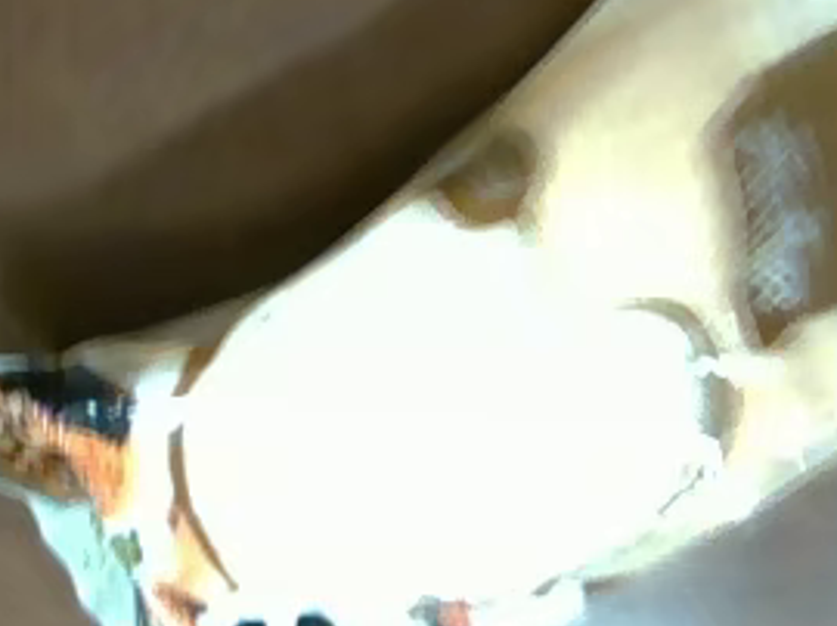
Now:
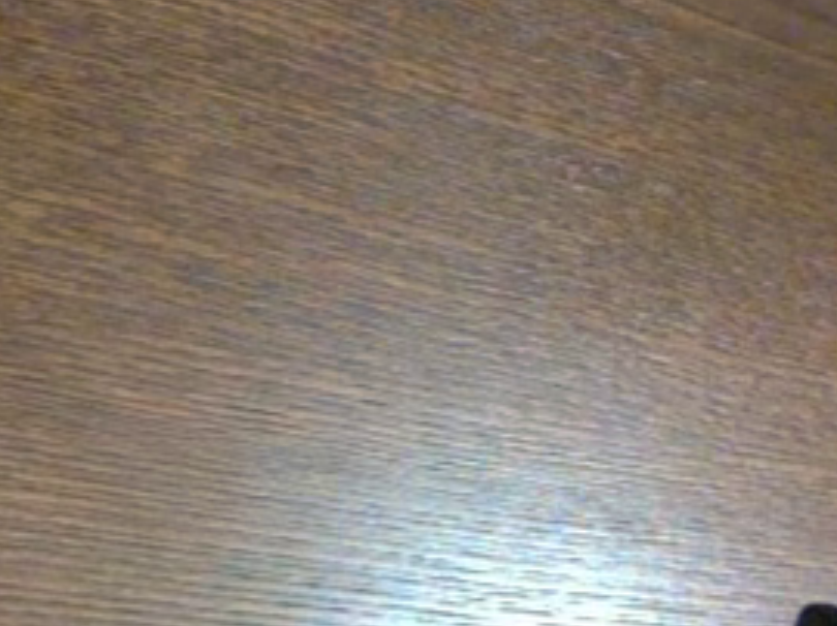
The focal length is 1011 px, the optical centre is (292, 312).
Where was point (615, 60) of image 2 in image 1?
out of view
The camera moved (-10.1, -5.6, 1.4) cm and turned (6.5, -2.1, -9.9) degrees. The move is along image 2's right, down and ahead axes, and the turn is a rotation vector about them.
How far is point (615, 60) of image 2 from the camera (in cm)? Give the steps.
Match in image 1: out of view, so can't triangulate
Depth by eye ≈ 16.9 cm
